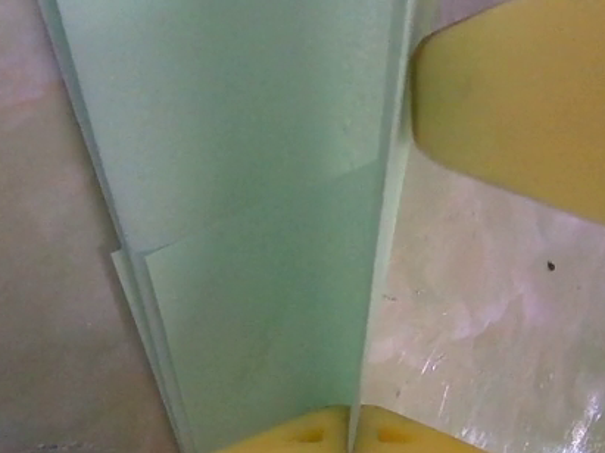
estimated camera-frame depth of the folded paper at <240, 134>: 0.09 m
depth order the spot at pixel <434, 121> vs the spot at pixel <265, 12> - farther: The spot at pixel <265, 12>
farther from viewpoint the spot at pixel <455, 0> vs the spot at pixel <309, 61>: The spot at pixel <455, 0>
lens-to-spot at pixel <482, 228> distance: 0.13 m
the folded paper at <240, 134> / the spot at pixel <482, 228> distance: 0.07 m
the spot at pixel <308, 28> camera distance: 0.10 m
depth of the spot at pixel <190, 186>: 0.08 m
